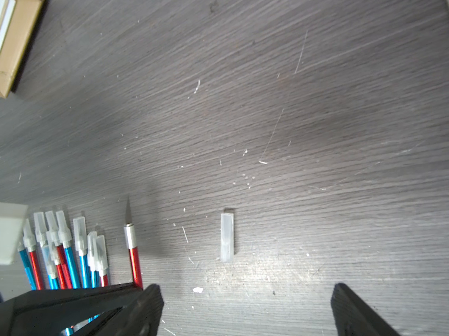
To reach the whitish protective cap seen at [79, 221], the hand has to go left.
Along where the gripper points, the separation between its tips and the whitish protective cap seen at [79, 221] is 15.5 centimetres.
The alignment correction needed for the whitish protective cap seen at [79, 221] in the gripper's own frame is 23.7 centimetres to the left and 8.2 centimetres down.
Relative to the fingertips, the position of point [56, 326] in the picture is lower.
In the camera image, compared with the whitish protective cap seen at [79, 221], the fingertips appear lower.
